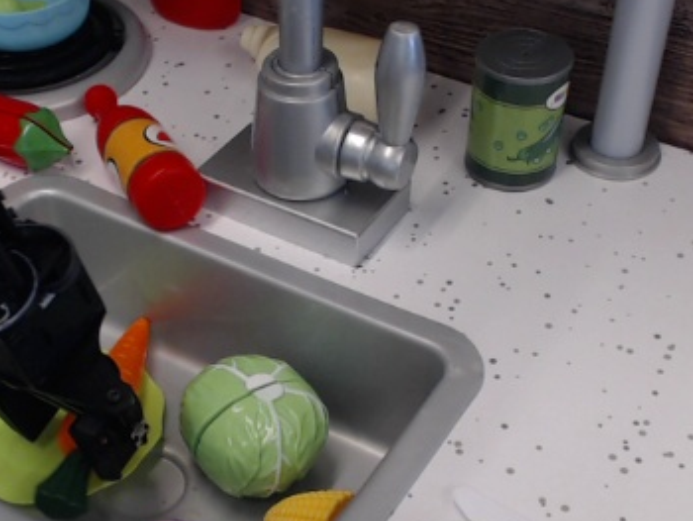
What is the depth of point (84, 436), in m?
0.490
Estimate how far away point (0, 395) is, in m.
0.528
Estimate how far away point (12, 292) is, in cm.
44.7
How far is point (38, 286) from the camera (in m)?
0.453
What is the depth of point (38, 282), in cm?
45.4
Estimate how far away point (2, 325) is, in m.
0.444
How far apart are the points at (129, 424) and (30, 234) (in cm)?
8.5
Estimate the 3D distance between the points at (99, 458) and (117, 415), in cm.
3.2
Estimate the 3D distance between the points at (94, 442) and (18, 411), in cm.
7.2
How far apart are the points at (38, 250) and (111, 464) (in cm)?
9.8
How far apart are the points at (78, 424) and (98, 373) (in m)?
0.025
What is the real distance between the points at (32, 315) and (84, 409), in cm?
5.1
